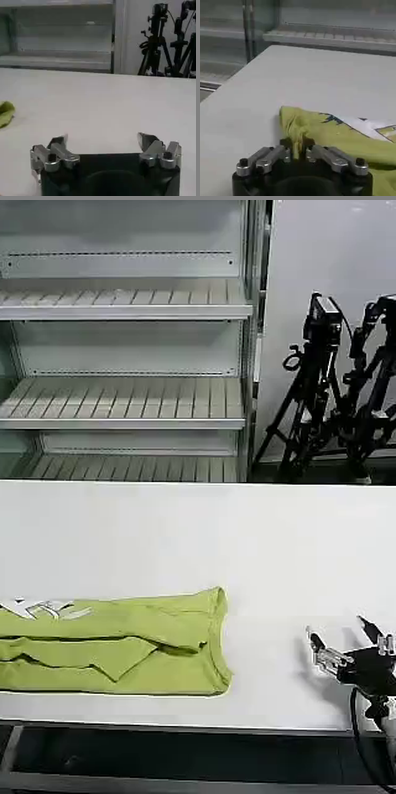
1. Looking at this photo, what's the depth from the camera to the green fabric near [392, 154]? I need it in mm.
207 mm
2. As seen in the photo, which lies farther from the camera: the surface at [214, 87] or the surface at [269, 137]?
The surface at [214, 87]
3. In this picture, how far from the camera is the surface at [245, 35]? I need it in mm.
962 mm
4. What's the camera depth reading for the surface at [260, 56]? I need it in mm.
526 mm
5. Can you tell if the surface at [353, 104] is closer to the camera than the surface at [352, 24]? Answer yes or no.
Yes
